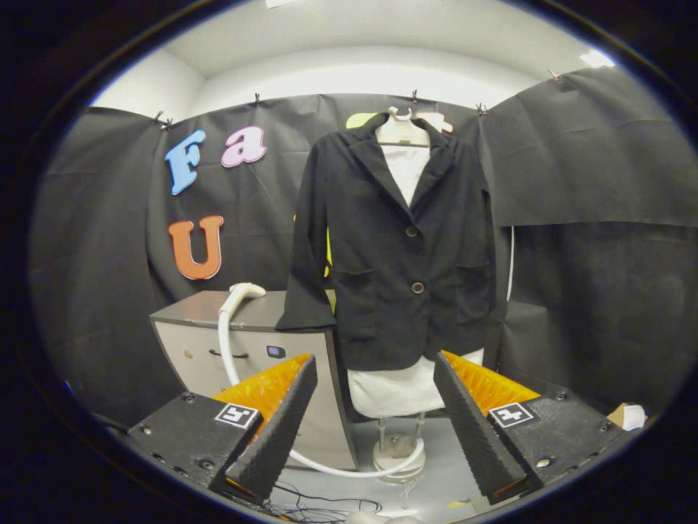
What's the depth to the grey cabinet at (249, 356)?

460 millimeters

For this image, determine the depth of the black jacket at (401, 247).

449 millimeters

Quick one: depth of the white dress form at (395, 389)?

430 millimeters

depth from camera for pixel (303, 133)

823 millimeters

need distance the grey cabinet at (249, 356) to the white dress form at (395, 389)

339 millimeters

